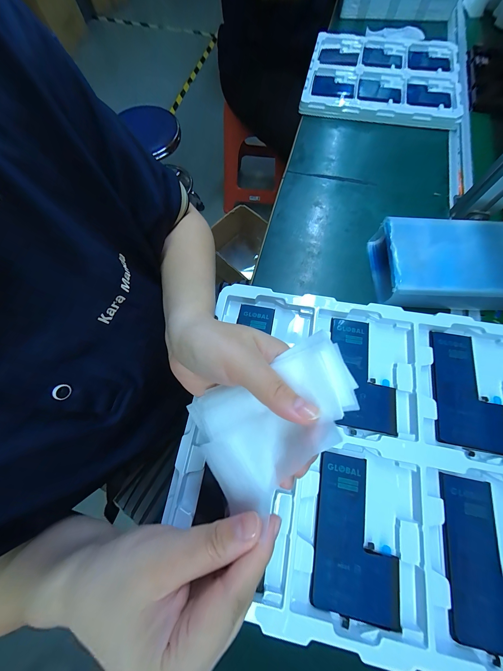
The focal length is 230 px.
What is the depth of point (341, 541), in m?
0.187
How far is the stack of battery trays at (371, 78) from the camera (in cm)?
52.2
